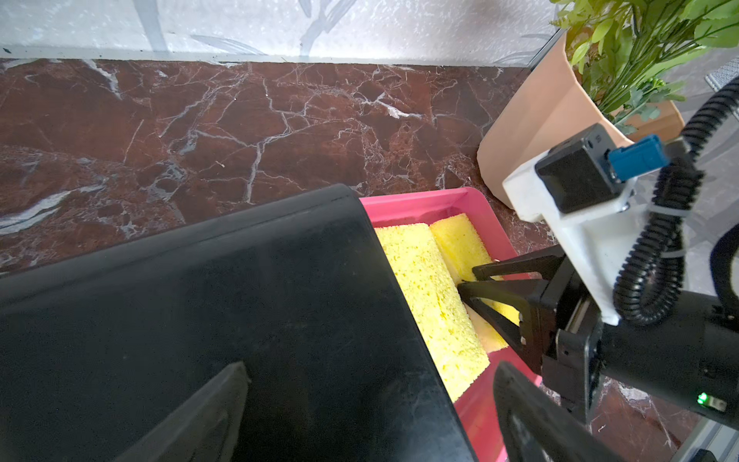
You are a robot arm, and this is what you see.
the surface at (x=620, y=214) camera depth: 5 inches
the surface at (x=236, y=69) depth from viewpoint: 15 inches
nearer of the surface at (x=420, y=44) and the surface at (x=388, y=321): The surface at (x=388, y=321)
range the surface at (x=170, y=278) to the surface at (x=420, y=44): 23 inches
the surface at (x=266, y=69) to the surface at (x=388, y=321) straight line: 16 inches
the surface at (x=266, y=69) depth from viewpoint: 15 inches
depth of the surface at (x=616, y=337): 6 inches
